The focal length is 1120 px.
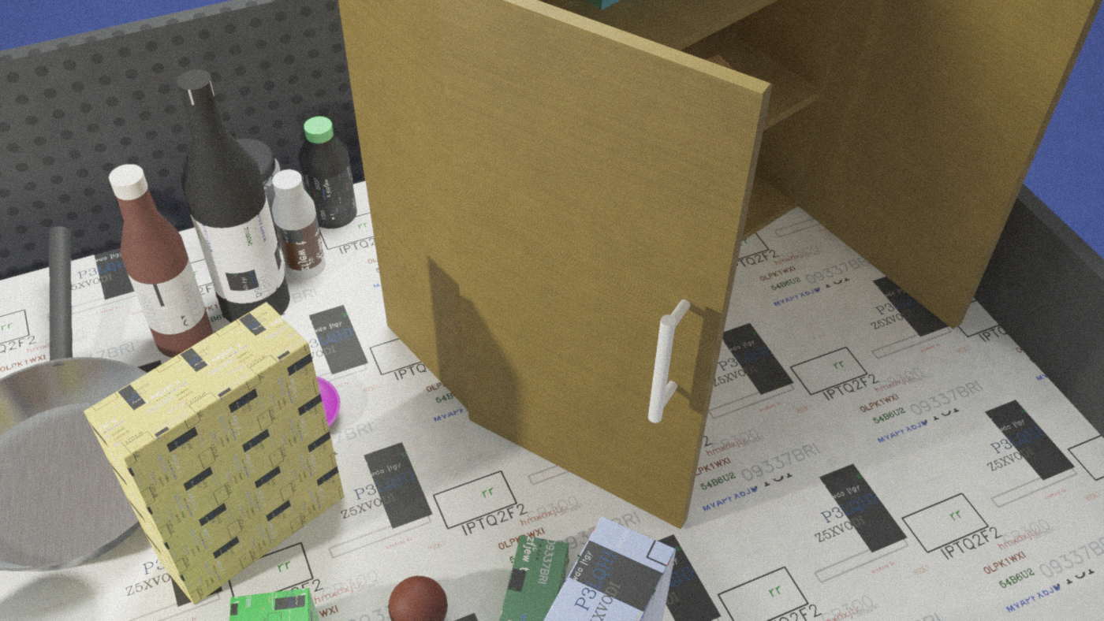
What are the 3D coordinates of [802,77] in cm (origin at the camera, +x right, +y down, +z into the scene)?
(27.5, -25.6, 123.5)

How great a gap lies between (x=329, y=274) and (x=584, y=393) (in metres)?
0.413

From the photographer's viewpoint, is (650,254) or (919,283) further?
(919,283)

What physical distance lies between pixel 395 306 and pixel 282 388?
271mm

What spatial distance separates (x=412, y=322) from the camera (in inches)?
45.42

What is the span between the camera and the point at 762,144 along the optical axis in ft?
4.400

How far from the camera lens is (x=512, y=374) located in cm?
103.6

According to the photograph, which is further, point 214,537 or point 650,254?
point 214,537

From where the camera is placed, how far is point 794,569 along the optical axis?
3.389 feet

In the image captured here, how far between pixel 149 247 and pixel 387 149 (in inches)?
10.64

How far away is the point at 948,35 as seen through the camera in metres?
1.055

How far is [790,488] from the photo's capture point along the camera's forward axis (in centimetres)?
109.0

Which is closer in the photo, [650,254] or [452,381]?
[650,254]

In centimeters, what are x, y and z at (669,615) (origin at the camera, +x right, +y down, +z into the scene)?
(10.4, 27.2, 100.1)

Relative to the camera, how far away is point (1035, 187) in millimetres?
2475

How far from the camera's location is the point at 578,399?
1.004 m

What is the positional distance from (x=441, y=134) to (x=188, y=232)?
0.547 metres
